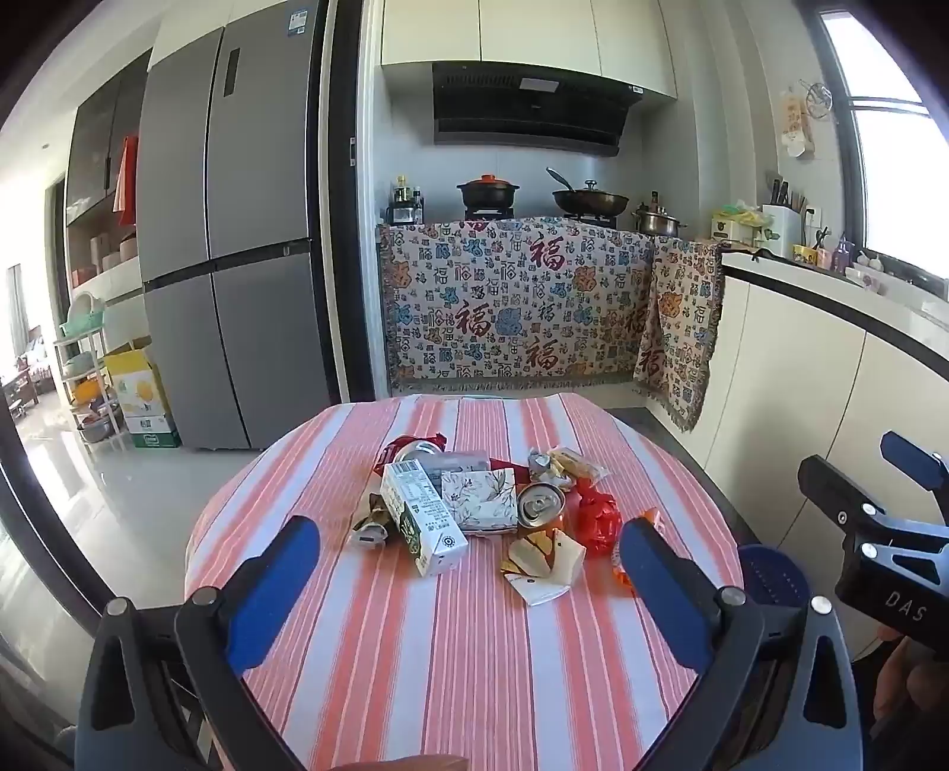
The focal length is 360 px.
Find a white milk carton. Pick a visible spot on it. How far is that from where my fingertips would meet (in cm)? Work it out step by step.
Where the fingertips would meet: pixel (466, 500), depth ≈ 13.1 cm
White milk carton: pixel (430, 531), depth ≈ 32.0 cm
Ahead = object depth - fingertip depth = 32.0 - 13.1 = 18.9 cm
Right of the fingertips ≈ -3.3 cm
Down from the fingertips ≈ 8.1 cm
Straight-line distance = sqrt(ahead^2 + right^2 + down^2) = sqrt(18.9^2 + (-3.3)^2 + 8.1^2) = 20.8 cm
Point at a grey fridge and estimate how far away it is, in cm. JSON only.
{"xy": [229, 175], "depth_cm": 89.1}
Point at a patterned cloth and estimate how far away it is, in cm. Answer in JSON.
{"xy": [538, 300], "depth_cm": 117.9}
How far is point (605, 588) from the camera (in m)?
0.310
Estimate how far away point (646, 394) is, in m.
1.275
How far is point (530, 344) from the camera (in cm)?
125.1
